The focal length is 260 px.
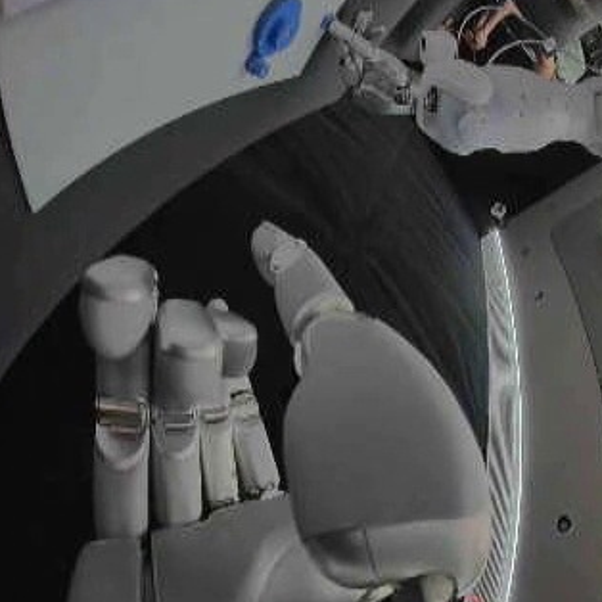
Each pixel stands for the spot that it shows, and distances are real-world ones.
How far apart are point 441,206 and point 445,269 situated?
0.60m

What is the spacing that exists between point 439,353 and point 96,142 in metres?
1.40

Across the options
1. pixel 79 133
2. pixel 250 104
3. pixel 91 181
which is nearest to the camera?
pixel 79 133

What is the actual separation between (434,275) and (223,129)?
1.41 m

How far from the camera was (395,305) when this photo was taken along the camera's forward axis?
1098mm

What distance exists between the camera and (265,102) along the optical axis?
1.199 feet

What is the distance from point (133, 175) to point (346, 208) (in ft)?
3.21

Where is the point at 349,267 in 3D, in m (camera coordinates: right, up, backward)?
(0.188, 0.105, -0.991)

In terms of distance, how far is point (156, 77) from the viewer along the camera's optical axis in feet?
0.50

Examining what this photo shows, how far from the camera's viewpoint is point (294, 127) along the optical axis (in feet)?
3.53

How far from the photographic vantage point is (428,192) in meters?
1.80

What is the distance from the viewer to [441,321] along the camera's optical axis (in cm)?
131.2

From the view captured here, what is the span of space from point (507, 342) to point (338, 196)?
1.51 metres

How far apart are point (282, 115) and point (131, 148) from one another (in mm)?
353

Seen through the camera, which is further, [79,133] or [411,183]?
[411,183]

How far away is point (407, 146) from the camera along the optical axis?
187.9cm

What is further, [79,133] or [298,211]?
[298,211]

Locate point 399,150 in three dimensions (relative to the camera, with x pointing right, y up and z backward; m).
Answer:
(0.721, 0.892, -1.739)

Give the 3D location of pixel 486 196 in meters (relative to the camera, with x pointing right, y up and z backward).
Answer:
(1.952, 0.938, -2.320)

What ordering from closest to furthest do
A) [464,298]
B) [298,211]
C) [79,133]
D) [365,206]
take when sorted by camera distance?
[79,133]
[298,211]
[365,206]
[464,298]

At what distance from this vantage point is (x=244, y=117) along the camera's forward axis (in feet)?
1.14

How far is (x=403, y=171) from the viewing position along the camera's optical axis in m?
1.64

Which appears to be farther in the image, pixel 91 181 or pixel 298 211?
pixel 298 211
